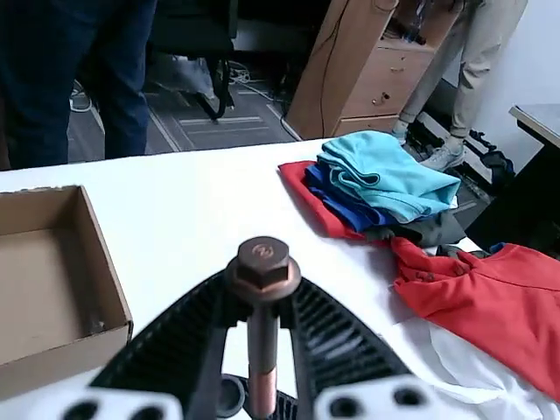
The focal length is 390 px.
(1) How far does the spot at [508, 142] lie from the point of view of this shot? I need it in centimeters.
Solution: Around 222.5 centimeters
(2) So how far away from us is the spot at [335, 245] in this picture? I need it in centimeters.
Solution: Around 49.7 centimeters
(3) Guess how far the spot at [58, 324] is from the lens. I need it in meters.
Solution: Around 0.318 meters
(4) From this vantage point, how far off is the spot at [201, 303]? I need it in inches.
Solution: Around 4.3 inches
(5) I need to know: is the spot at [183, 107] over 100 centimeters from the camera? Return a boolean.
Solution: True
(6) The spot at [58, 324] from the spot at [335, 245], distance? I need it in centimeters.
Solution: Around 30.9 centimeters
